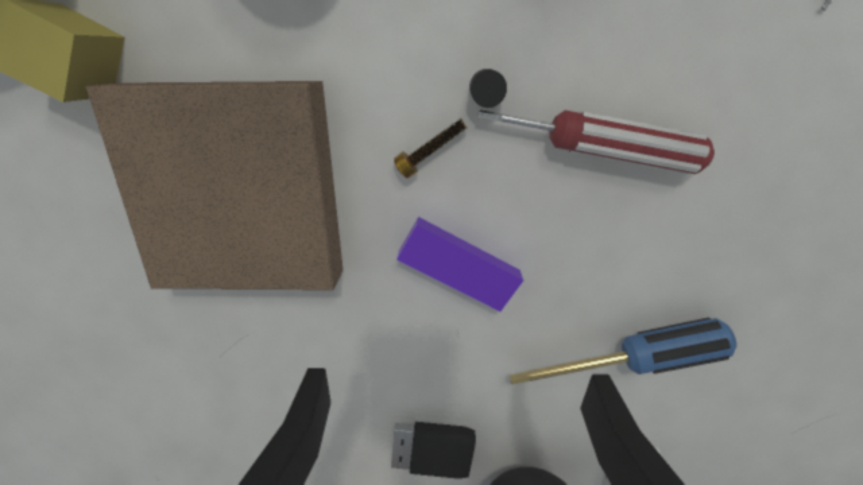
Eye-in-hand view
[request] What's the lateral misalignment of the screwdriver at x=656, y=350 relative to the jaws? I need it in cm. Roughly is fine. Tell me briefly.
[reply] 10 cm to the right, more or less.
[request] Want to know: the box at x=225, y=182 or the plug, nearer the gripper tips? Tell me briefly.
[reply] Nearer: the box
[request] find the forward offset of the screwdriver at x=656, y=350 from the fingertips along the tool axis
I need it in cm. Roughly is fine. Tell me briefly.
[reply] 7 cm in the pointing direction.
[request] Distance from the jaw tips to the bolt along the approach axis? I need it in cm. Roughly is fine. Tell me briefly.
[reply] 10 cm more.
[request] left or right for the screwdriver at x=622, y=140
Answer in a sentence.
[reply] I'd say right.
[request] In the photo, does the cap appear to the left of the hand? Reply YES or NO.
[reply] NO
[request] Question for the scene: gripper goes 7 cm ahead in its facing direction — is the block at x=459, y=264 still beyond it? Reply YES or NO.
[reply] YES
